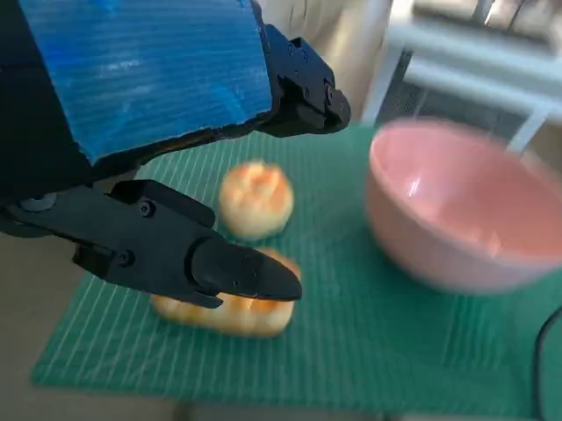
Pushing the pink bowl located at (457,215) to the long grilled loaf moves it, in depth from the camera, closer
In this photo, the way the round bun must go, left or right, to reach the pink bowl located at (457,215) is right.
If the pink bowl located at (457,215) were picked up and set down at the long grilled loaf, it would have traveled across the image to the left.
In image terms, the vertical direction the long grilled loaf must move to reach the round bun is up.
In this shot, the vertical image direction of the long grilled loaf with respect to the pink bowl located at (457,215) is down.
